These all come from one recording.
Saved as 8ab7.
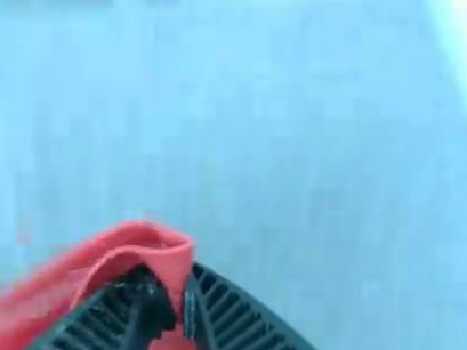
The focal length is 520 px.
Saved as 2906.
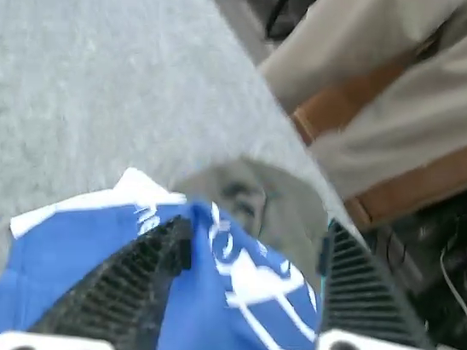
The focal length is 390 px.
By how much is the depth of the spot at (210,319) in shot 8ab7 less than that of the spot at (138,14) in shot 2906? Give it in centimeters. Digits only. 30.2
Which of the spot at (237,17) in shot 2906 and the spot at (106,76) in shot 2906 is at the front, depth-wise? spot at (106,76) in shot 2906
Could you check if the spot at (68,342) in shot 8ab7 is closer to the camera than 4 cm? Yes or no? no
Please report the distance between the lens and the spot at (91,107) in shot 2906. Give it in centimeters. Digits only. 33.6
